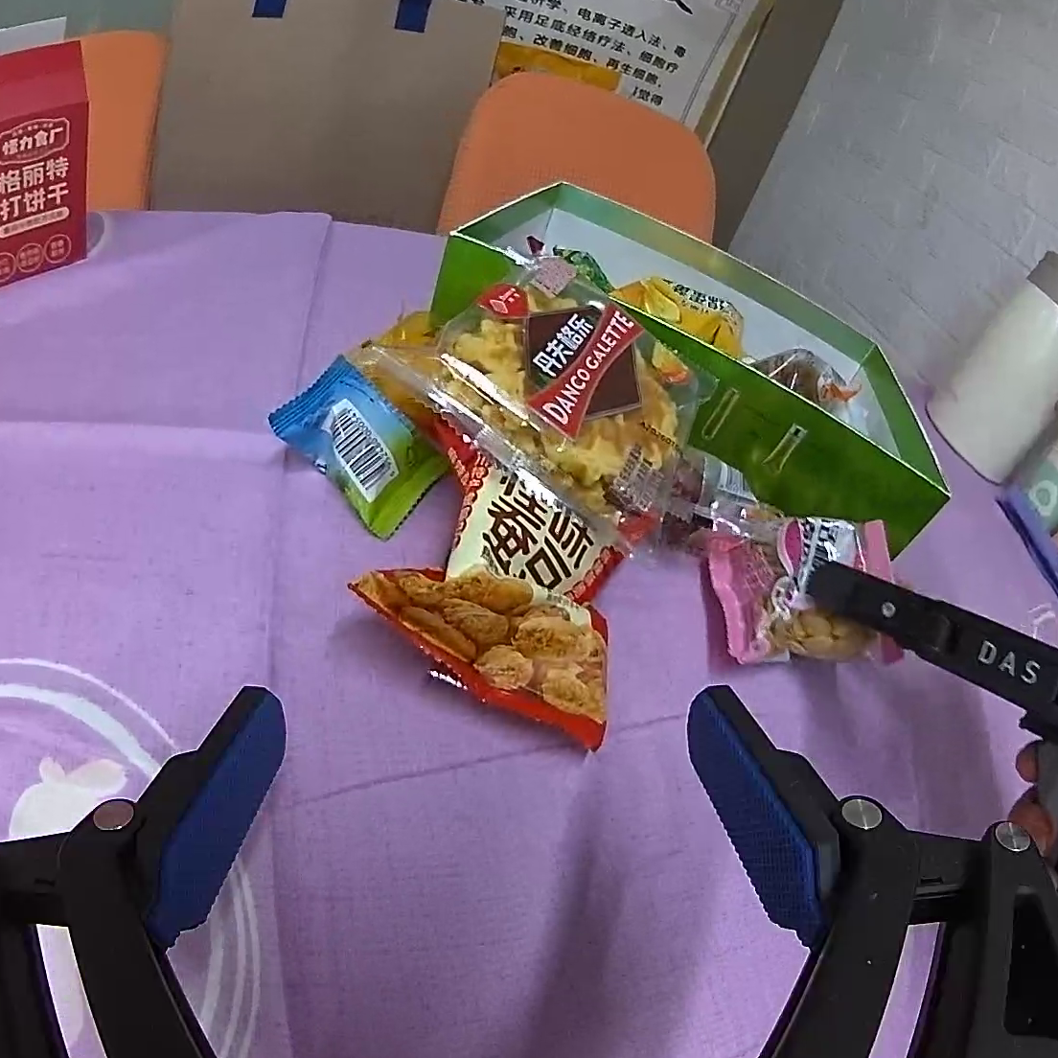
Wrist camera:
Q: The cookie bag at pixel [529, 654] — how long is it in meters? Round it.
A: 0.08
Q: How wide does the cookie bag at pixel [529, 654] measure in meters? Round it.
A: 0.03
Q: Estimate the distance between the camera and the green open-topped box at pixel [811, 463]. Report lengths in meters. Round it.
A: 0.25
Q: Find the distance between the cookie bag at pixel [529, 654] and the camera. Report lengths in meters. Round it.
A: 0.17
